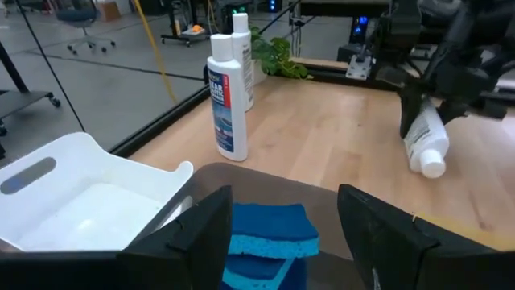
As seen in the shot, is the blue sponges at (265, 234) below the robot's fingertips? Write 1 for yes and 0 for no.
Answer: 1
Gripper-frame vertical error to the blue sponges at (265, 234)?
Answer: 7.4cm down
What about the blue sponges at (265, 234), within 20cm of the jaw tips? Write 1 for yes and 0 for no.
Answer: 1
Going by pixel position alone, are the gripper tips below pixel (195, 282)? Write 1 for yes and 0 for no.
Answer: 0
